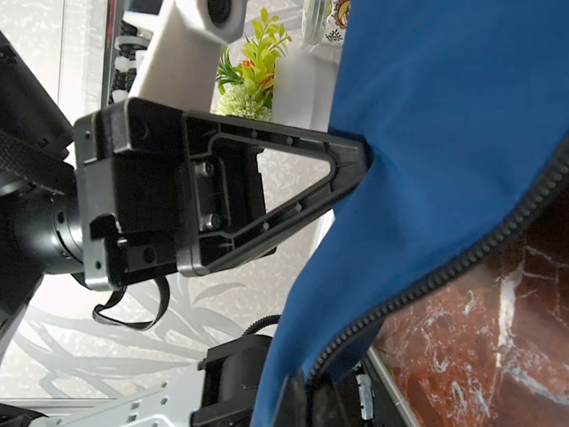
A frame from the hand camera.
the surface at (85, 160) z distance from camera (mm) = 135
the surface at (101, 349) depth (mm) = 652
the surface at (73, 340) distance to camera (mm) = 643
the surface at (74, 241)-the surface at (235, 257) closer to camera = surface at (235, 257)
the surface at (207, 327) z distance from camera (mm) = 662
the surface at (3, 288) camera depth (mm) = 199
